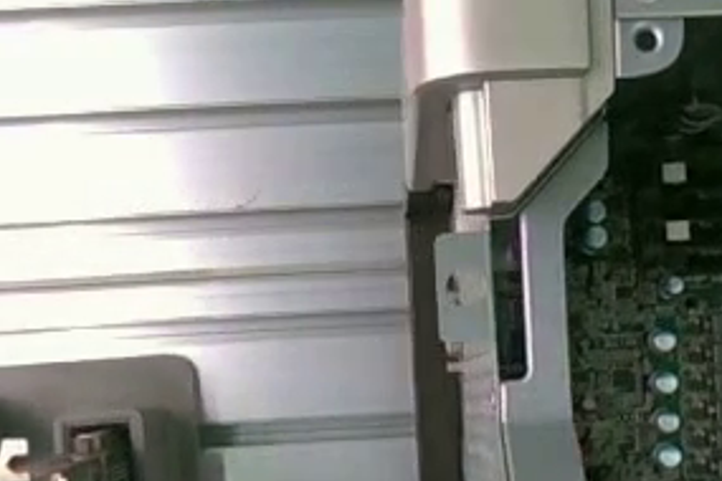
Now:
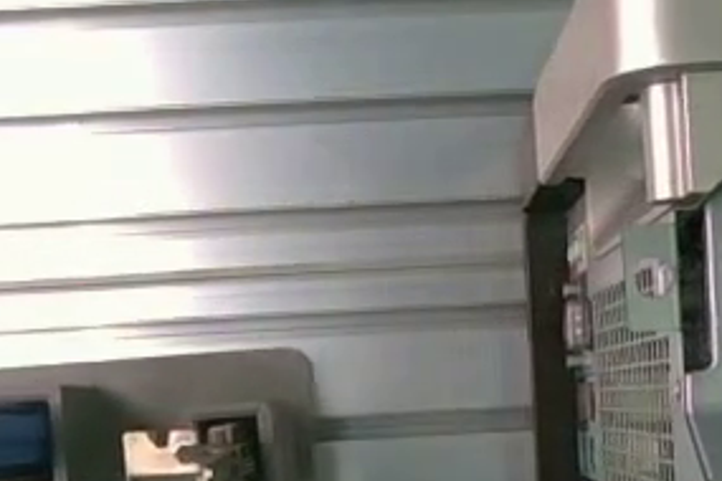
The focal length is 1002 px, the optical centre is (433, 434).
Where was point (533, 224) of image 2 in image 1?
[416, 229]
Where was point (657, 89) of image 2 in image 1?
[465, 98]
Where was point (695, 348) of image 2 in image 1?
[511, 358]
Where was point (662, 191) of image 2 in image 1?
[471, 200]
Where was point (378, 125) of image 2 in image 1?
[265, 130]
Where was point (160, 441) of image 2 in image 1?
out of view
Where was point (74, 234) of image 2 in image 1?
out of view
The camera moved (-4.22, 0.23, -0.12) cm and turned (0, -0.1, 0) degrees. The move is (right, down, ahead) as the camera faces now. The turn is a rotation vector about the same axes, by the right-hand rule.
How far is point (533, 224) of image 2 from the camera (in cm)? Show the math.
Match in image 1: (416, 229)
Lens distortion: small
Corrected for the turn = (416, 229) rotated by (0, 0.1, 0) degrees = (418, 229)
Disparity in x = 418 − 533 = -115 px
Pixels from centre = 418 − 433 = -15 px
Depth = (focal length × move right − pixels from centre × move ahead) / disparity = (1002 × (-4.22) − (-15) × (-0.12)) / (-115) = (-4228.44 − 1.8) / (-115) = -4230.24 / (-115) = 36.8 cm
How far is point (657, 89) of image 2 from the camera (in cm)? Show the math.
Match in image 1: (465, 98)
Lens distortion: small
Corrected for the turn = (465, 98) rotated by (0, 0.1, 0) degrees = (467, 98)
Disparity in x = 467 − 657 = -190 px
Pixels from centre = 467 − 433 = 34 px
Depth = (focal length × move right − pixels from centre × move ahead) / disparity = (1002 × (-4.22) − 34 × (-0.12)) / (-190) = (-4228.44 − (-4.08)) / (-190) = -4224.36 / (-190) = 22.2 cm
